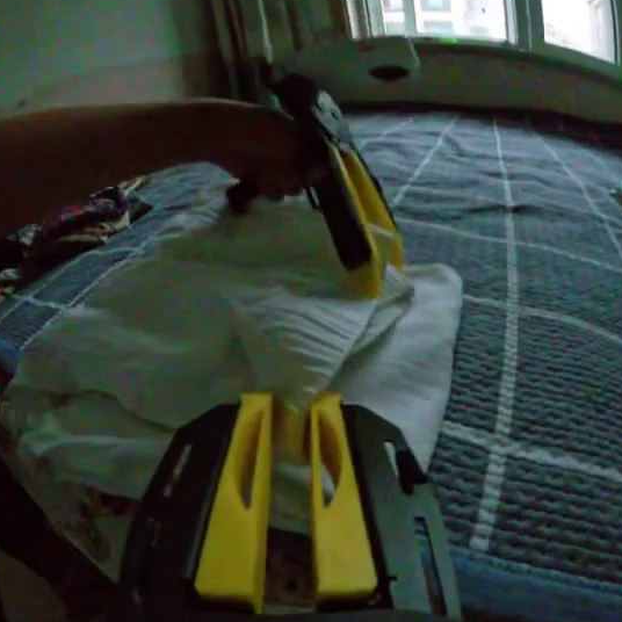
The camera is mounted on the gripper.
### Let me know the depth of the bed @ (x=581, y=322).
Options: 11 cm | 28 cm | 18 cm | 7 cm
28 cm

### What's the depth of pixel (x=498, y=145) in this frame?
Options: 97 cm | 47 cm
97 cm

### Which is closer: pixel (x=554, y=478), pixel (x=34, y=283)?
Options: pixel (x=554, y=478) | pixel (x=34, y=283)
pixel (x=554, y=478)

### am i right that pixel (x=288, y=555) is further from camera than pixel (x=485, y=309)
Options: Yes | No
No

